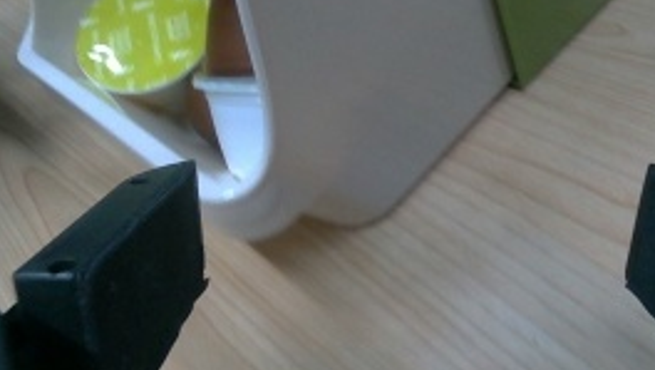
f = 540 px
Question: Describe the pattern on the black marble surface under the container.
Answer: The surface isn't black marble; it is light brown with a wood-grain pattern.

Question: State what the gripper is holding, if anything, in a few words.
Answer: Nothing; its jaws are empty.

Question: Kindly provide the distance between the yellow-lidded capsule near <142, 31> and the surface at <60, 33>.
Answer: Roughly 31 millimeters in a straight line.

Question: Check if the yellow-lidded capsule near <142, 31> is closer to camera than the surface at <559, 309>.
Answer: nope

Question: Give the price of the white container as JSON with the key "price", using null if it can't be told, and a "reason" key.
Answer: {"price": null, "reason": "The price can't be told from the photo."}

Question: Which is nearest the camera out of the surface at <60, 33> and the surface at <182, 289>?
Answer: The surface at <182, 289> is in front.

Question: Which of the two, the surface at <333, 269> or the surface at <651, 83>, is further from the camera?
Answer: Looks like the surface at <651, 83>.

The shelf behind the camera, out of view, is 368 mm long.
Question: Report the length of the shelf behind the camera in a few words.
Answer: 368 mm

